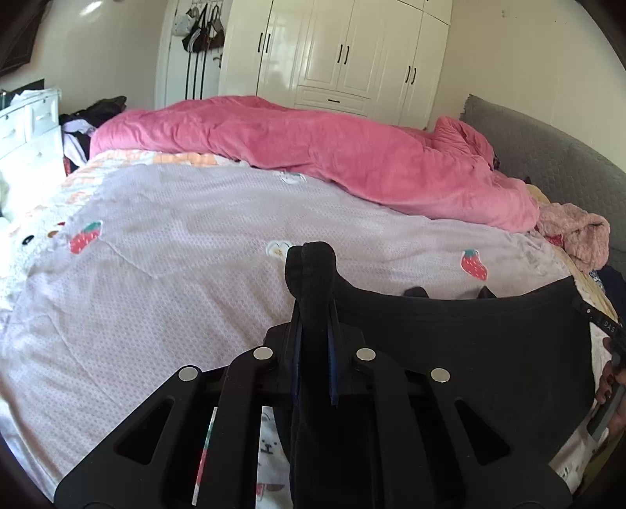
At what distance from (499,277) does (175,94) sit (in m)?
3.451

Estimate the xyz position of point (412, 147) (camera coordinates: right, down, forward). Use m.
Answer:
(0.211, -0.215, 0.446)

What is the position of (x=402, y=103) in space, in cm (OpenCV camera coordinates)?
(101.2, -164.8, 223.1)

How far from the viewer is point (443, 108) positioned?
222.6 centimetres

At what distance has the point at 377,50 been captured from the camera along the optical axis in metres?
1.814

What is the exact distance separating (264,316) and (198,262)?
9.3cm

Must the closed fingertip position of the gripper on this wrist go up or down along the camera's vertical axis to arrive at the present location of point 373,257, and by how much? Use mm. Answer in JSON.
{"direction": "up", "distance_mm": 24}

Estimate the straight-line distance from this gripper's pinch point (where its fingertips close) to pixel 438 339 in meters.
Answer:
0.130

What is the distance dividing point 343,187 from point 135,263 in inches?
14.32

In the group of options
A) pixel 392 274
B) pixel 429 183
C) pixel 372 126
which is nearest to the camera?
pixel 392 274

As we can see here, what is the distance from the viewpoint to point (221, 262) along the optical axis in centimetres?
24.2

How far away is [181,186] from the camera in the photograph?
34.3cm

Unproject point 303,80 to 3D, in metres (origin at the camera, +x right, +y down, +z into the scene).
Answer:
(-0.095, -1.699, 1.989)

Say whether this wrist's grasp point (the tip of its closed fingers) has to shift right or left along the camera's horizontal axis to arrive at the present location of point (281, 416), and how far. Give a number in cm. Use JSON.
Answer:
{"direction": "left", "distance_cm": 1.9}

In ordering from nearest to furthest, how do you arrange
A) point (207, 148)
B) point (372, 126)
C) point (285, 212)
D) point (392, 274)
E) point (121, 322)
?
point (121, 322), point (392, 274), point (285, 212), point (372, 126), point (207, 148)

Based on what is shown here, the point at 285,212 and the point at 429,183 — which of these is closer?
the point at 285,212

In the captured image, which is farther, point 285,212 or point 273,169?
point 273,169

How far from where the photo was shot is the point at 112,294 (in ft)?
0.567

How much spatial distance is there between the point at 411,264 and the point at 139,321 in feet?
1.059

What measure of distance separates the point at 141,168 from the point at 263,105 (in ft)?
3.232

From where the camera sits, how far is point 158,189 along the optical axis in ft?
1.070

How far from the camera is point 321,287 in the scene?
0.379ft

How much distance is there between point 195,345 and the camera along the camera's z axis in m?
0.168

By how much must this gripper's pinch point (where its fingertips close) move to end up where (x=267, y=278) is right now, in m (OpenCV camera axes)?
(-0.046, -0.005, 0.112)

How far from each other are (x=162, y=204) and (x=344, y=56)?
8.219 ft

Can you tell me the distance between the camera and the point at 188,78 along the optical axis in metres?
2.125

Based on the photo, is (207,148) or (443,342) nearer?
(443,342)
